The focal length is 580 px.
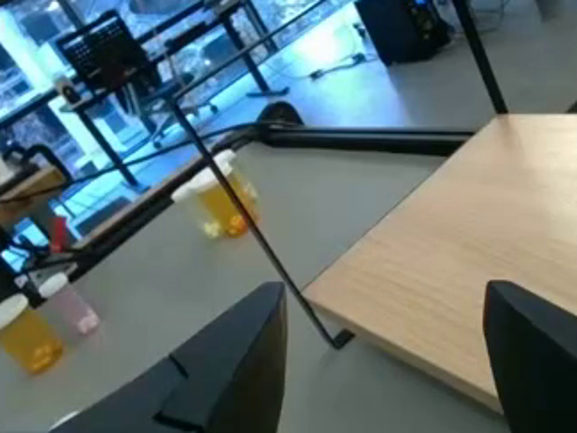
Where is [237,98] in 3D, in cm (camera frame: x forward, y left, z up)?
(350.9, 29.4, 70.1)

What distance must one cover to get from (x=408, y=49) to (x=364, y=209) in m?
2.940

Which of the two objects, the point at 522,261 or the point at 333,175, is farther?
the point at 333,175

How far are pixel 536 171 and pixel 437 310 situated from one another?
0.097 m

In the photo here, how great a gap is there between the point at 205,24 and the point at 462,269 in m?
3.557

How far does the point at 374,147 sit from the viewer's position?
60.1cm

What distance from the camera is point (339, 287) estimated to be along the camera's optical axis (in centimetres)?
28.4

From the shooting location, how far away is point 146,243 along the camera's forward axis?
1.944 feet

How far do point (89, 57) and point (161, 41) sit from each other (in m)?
0.802

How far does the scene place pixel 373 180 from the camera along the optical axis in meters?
0.472

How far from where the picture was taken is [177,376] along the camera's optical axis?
0.071 meters

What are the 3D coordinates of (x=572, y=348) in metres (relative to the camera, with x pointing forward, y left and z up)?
(0.075, -0.039, -0.018)

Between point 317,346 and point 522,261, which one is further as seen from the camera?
point 317,346

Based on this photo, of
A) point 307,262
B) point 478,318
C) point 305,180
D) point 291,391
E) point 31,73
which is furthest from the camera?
point 31,73

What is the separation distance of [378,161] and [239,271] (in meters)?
0.171

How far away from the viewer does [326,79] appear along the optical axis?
3.356 metres

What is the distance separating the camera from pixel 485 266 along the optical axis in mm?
244

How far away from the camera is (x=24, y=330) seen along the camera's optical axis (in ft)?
1.579

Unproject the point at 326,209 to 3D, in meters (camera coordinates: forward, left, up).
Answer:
(0.469, -0.032, 0.006)

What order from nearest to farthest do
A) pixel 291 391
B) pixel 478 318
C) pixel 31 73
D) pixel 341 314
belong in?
pixel 478 318
pixel 341 314
pixel 291 391
pixel 31 73

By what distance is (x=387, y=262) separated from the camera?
0.919ft

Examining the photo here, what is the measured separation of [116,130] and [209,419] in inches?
130.42

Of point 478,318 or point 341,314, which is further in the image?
point 341,314
